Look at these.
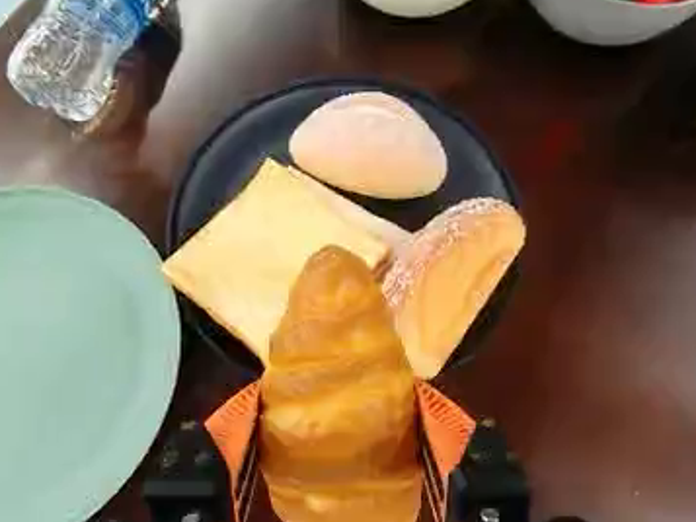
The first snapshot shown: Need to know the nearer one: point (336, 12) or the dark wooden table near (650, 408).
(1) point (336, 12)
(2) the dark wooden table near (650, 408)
2
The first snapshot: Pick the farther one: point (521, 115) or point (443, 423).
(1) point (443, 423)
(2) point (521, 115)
2
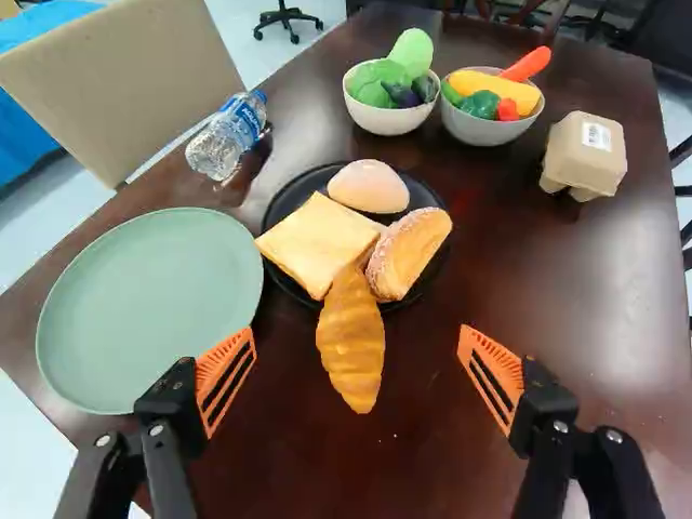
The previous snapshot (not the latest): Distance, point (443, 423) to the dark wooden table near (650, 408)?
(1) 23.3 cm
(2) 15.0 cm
1
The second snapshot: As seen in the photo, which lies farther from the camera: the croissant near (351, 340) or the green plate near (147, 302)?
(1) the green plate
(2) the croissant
1
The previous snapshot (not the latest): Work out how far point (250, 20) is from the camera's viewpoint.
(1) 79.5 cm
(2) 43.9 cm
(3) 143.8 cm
2
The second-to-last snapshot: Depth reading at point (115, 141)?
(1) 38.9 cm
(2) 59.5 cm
1
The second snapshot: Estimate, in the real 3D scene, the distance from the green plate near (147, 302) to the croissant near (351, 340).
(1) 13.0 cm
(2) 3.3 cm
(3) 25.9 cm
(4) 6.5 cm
3
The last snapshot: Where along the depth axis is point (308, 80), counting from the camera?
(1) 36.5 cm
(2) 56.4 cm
2
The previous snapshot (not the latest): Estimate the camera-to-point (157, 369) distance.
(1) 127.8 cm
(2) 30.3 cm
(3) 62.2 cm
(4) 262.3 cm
2
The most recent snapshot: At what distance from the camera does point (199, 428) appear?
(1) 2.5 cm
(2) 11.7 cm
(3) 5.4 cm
2
